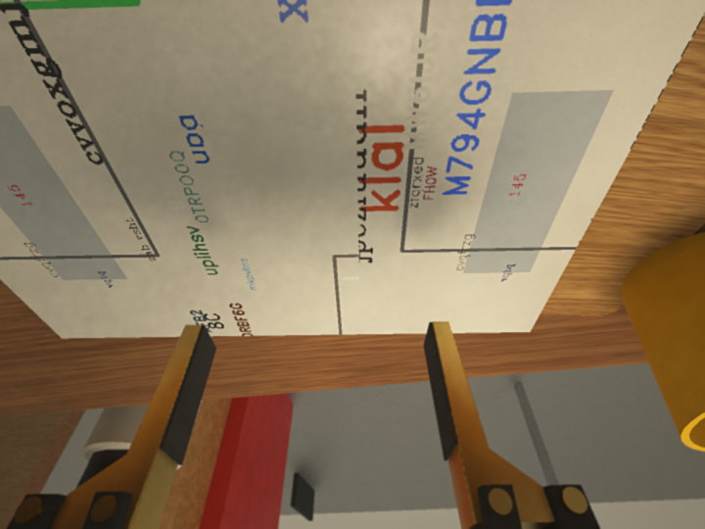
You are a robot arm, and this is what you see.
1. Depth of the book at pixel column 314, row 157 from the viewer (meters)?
around 0.12 meters
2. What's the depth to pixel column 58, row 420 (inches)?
around 71 inches
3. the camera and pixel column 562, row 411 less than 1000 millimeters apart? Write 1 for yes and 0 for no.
0
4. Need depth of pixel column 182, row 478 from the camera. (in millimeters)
around 1114 millimeters
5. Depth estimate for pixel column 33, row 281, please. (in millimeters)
around 158 millimeters
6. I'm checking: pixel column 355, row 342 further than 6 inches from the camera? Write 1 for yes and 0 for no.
1
